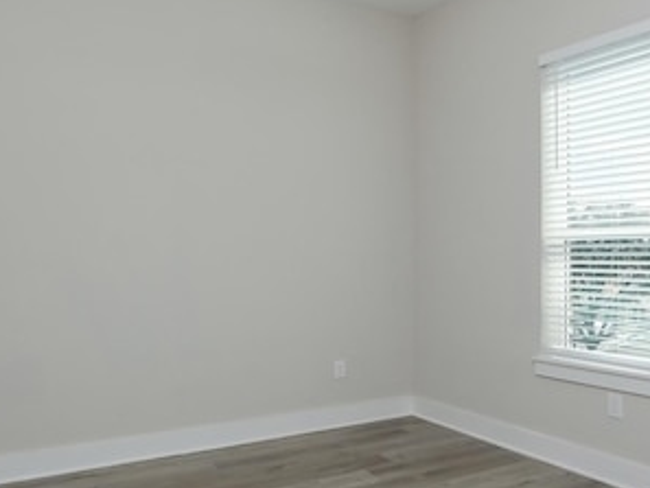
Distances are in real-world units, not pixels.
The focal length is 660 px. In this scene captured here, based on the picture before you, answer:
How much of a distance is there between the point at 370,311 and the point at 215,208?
139cm

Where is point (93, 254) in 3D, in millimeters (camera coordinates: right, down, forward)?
(-1324, 68, 3992)

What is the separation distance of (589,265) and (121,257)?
2.75 m

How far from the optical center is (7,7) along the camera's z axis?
3.84 m

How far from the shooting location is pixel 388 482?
3537 millimetres

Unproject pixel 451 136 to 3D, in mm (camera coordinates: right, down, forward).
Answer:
(926, -769, 4715)

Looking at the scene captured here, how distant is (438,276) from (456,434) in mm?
1132

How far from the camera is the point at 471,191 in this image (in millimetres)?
4523

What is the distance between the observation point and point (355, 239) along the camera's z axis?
15.9 feet

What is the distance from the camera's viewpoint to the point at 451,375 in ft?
15.3

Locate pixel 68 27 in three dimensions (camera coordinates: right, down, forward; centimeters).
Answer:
(-144, -123, 398)

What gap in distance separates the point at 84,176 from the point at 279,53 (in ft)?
5.01

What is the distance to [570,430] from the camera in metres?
3.68

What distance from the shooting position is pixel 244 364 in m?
4.41

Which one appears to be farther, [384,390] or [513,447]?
[384,390]

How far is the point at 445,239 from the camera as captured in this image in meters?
4.77

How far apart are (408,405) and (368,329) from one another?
2.29 feet

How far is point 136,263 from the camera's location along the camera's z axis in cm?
410

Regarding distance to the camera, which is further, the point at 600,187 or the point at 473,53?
the point at 473,53

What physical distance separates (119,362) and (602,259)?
2.88 metres
